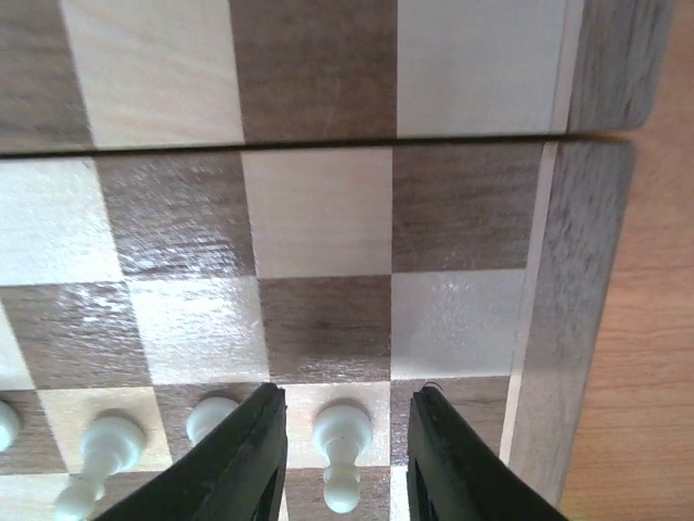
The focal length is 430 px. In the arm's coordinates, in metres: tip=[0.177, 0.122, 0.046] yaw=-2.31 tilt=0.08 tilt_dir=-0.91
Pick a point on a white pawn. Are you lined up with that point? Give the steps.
White pawn: pixel (343, 434)
Going straight down, the gripper lands at: (352, 374)
Gap right in the image ≈ -0.003 m
Gap up in the image ≈ -0.013 m
Image right, in the arm's axes = (cos(yaw), sin(yaw)) = (cos(-2.31), sin(-2.31)) = (-0.674, -0.739)
Image up, in the arm's axes = (-sin(yaw), cos(yaw)) = (0.739, -0.674)
Move = gap right * image right + gap up * image up = -0.003 * (-0.674, -0.739) + (-0.013) * (0.739, -0.674) = (-0.008, 0.011) m
Target = tip + move = (0.177, 0.122) + (-0.008, 0.011) = (0.169, 0.133) m
Distance to move = sqrt((-0.008)^2 + 0.011^2) = 0.014 m
Lined up (within 0.02 m)? 0.014 < 0.02, so yes
